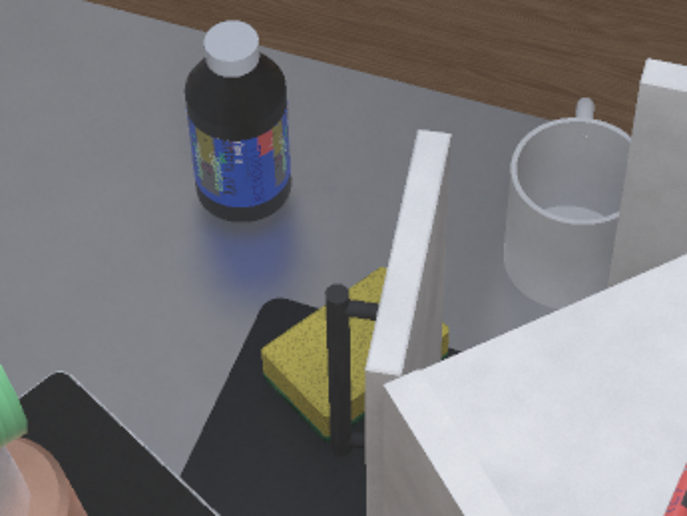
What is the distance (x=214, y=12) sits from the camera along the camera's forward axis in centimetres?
221.3

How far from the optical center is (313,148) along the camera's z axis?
4.101 feet

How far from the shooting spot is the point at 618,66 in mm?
2158

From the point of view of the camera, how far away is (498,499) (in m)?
0.75

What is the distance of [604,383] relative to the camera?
2.564 feet

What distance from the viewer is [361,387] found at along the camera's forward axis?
43.68 inches

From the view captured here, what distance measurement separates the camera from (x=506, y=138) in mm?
1252

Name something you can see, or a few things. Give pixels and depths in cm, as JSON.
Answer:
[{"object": "mug", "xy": [568, 186], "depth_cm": 120.1}, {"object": "phone", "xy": [122, 491], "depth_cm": 109.8}]

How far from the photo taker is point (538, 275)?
1.16 metres
